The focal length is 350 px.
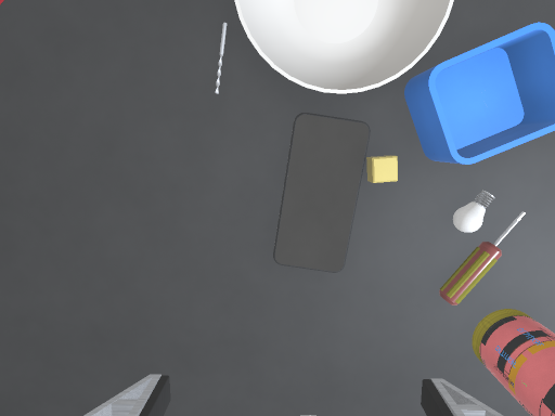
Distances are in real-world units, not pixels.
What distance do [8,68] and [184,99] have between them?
0.543ft

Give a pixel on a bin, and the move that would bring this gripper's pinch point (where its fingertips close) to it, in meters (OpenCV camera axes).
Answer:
(487,98), offset (0.190, -0.150, 0.236)

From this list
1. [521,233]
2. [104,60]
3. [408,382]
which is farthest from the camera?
[408,382]

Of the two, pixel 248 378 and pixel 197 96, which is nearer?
pixel 197 96

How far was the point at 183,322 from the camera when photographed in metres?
0.375

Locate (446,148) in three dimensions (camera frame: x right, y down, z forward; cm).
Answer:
(13.9, -4.9, 29.3)

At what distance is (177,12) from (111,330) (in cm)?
32.4

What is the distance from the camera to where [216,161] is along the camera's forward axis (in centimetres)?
34.4

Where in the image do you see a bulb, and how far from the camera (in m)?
(473, 212), 0.329 m

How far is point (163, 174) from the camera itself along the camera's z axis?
34.7cm

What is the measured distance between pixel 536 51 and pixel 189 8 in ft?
0.975

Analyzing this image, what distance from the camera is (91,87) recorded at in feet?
1.091

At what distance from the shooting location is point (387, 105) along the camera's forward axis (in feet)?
1.097

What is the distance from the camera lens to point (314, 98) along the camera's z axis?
0.333 metres

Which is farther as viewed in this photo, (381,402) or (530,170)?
(381,402)

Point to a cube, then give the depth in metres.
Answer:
(382, 168), 0.322 metres

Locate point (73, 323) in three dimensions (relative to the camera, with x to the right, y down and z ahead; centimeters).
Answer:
(-21.6, 12.2, 37.5)

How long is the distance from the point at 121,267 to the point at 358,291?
0.245m

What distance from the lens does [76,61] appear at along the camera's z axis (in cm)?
32.9

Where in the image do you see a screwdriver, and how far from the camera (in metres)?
[474,269], 0.341 metres

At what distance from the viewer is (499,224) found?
1.162 ft
